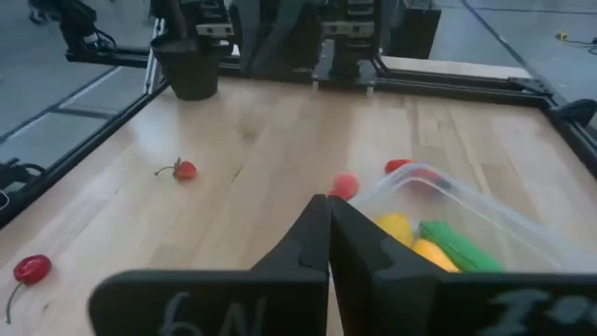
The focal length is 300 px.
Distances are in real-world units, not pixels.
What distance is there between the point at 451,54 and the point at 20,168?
331.3cm

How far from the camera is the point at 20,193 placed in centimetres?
36.8

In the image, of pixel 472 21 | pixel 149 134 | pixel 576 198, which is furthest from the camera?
pixel 472 21

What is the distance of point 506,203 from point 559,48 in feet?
12.597

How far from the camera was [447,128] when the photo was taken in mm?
502

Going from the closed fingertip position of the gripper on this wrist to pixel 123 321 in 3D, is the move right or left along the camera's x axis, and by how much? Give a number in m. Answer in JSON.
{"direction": "left", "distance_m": 0.031}

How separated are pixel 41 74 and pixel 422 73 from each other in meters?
3.209

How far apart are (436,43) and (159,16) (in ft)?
10.532

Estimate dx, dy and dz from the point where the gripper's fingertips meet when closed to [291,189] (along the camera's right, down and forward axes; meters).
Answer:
(-0.018, 0.011, 0.283)

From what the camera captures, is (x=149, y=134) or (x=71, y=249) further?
(x=149, y=134)

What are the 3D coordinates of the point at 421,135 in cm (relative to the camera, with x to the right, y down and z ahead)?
(20.0, -4.9, 48.5)

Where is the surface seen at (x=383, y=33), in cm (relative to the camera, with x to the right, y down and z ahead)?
(7.6, -11.7, 26.4)

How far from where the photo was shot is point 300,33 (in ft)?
0.825

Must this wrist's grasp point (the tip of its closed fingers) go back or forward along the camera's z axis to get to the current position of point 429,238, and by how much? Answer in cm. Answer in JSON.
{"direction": "forward", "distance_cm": 19.8}

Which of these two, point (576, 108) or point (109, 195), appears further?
point (576, 108)

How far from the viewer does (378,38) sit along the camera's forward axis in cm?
26.9

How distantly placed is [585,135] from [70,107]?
2.686m

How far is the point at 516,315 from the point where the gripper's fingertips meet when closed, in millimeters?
75

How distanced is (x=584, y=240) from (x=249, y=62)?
1.330 ft

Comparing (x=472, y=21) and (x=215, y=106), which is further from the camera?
(x=472, y=21)

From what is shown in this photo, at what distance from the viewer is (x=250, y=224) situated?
34.8cm

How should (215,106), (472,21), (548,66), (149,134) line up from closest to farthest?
1. (149,134)
2. (215,106)
3. (548,66)
4. (472,21)

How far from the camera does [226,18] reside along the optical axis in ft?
0.955

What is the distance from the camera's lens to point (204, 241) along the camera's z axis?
33.0 centimetres

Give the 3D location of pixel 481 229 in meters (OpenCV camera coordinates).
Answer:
(0.212, 0.072, 0.344)

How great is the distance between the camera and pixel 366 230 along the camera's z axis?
0.076 m

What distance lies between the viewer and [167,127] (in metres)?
0.501
